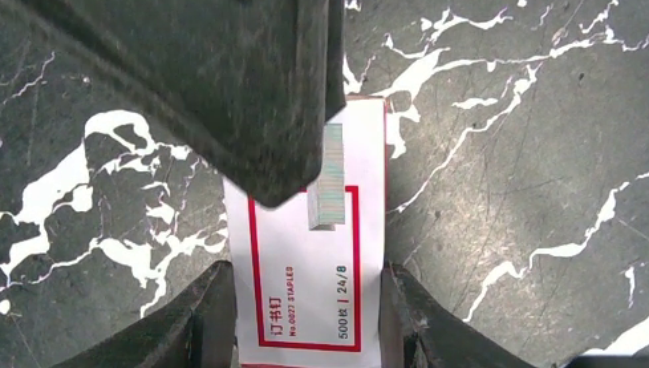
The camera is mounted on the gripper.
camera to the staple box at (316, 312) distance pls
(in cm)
14.3 cm
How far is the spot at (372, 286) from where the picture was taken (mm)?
140 mm
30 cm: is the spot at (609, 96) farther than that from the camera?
nope
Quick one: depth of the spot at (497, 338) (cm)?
16.8 cm
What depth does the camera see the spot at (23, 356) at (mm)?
181 mm
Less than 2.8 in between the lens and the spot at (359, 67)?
nope
